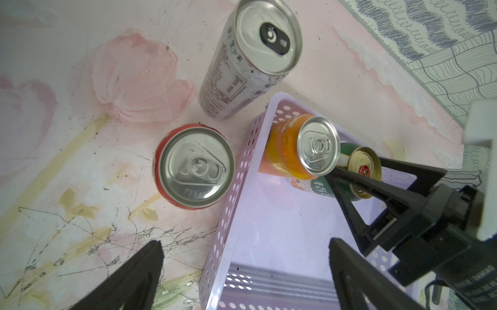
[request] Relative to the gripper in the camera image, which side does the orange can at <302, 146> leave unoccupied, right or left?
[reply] left
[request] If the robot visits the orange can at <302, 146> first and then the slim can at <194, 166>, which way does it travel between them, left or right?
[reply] left
